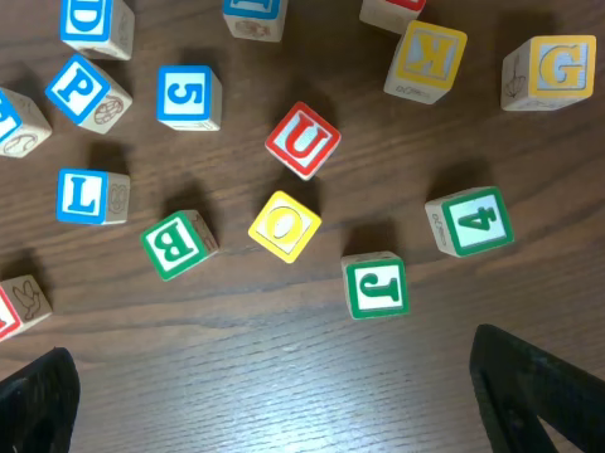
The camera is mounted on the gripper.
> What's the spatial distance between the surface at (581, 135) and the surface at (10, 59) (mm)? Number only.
354
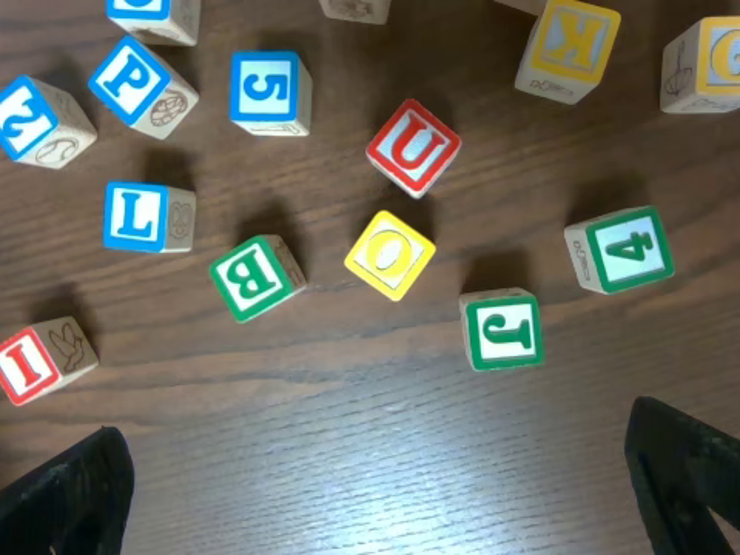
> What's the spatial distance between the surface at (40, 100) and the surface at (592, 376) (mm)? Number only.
290
